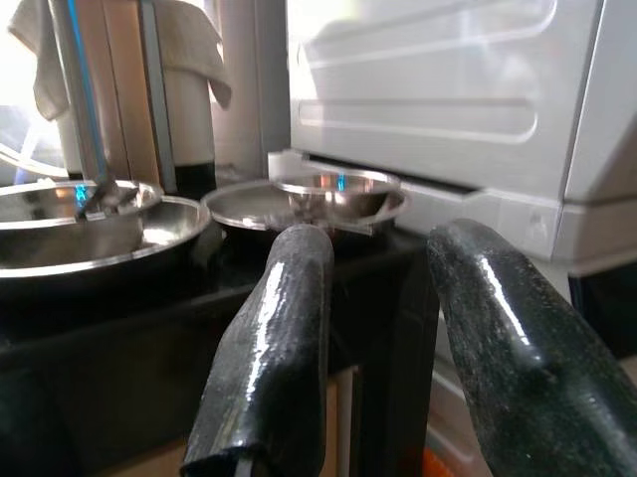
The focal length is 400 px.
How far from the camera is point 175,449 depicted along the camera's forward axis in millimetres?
292

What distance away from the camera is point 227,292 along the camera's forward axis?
0.27m

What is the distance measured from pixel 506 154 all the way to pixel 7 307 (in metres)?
0.39

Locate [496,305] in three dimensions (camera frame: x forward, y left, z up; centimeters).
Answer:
(6.5, -3.0, -1.2)

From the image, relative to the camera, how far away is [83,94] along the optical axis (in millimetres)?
447

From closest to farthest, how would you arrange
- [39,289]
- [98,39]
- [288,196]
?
[39,289]
[288,196]
[98,39]

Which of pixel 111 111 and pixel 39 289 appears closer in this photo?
pixel 39 289

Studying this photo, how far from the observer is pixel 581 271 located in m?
0.33

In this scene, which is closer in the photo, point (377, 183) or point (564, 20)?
point (564, 20)

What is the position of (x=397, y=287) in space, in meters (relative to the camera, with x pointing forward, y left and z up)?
(0.349, -0.072, -0.048)

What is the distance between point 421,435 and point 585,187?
1.041ft

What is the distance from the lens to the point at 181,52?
0.56 meters

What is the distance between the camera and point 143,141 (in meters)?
0.48

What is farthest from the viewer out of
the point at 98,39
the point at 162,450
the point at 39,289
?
the point at 98,39

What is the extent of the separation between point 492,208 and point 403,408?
229mm

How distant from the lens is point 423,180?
1.469 ft

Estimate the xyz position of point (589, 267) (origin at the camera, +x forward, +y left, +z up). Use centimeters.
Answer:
(33.2, -23.3, -2.9)

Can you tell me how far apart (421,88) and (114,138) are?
0.36 metres

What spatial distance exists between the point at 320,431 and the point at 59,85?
595 millimetres

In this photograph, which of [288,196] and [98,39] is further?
[98,39]

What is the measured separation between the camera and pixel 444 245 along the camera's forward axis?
0.09 m

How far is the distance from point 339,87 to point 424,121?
0.532 feet

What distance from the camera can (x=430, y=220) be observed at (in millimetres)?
431
